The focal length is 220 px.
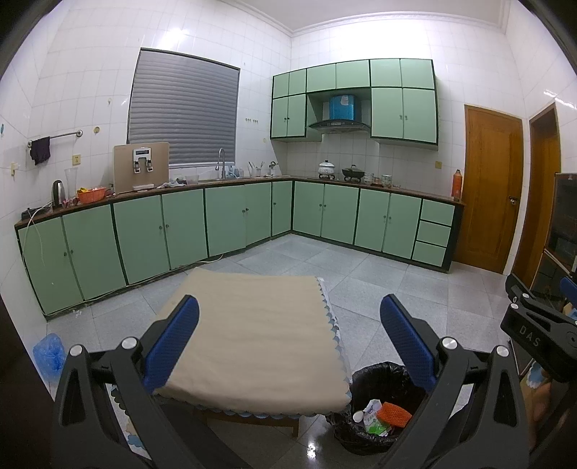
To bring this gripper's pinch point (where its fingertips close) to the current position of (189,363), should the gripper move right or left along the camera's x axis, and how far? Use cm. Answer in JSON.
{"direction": "left", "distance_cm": 24.5}

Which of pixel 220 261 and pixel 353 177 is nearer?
pixel 220 261

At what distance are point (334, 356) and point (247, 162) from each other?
2.817m

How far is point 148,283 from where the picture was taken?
161.3cm

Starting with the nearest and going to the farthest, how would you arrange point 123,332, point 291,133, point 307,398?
1. point 307,398
2. point 123,332
3. point 291,133

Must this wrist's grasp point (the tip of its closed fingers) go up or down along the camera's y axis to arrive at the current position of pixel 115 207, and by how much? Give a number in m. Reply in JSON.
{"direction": "up", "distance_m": 0.251}

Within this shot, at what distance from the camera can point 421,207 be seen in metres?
2.009

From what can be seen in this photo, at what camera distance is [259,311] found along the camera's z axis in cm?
66.8

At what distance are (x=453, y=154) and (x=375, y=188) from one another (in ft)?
3.891

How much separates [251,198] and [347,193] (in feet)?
3.627

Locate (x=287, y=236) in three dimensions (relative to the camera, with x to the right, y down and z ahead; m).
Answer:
(-0.032, -0.005, 3.043)

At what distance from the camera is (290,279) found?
87.5cm

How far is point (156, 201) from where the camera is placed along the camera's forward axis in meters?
1.538

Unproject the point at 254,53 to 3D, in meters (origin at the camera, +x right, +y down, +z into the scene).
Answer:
(-0.526, -2.706, 2.421)

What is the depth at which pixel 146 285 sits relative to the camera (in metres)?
1.579

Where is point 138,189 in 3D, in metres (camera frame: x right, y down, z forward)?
(-1.287, -0.401, 1.531)

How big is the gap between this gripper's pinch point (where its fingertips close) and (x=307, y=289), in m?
0.690

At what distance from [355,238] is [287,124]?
1844mm

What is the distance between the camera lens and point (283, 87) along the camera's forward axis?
2750 mm

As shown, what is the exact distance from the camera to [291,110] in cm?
278.3

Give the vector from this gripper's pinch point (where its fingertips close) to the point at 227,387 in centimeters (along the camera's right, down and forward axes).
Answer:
(-13.7, 29.6, 25.8)

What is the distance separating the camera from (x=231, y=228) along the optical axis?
2243mm

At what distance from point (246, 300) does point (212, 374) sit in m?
0.325

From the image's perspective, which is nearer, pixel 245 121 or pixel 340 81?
pixel 340 81

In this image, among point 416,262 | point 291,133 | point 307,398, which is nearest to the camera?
point 307,398

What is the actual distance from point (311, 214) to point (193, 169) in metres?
1.572

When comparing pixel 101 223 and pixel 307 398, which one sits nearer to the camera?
pixel 307 398
